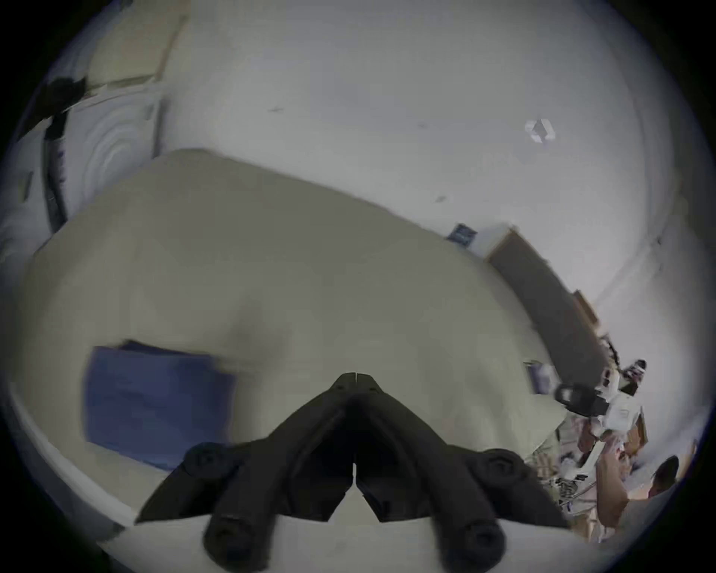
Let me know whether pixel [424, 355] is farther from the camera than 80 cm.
No.
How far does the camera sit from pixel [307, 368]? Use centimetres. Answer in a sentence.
The camera is 31 cm from pixel [307, 368].
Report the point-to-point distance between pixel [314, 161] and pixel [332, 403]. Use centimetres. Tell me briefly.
102 cm
